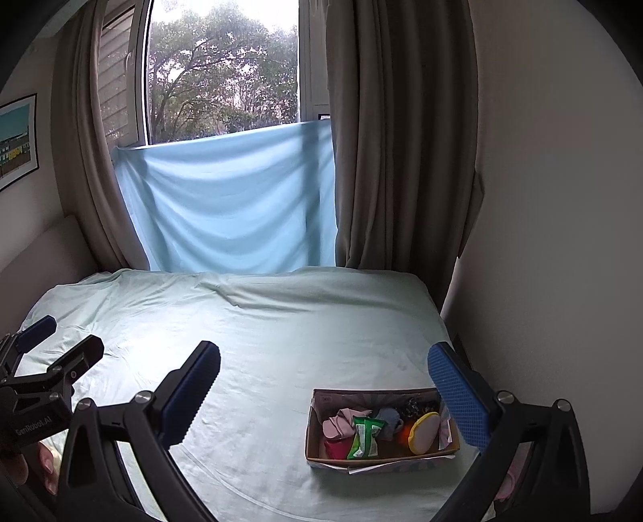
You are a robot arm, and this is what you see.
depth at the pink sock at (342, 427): 453 mm.
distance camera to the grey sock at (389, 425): 446 mm.
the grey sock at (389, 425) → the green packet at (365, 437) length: 66 mm.
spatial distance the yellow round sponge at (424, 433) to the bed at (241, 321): 670 mm.
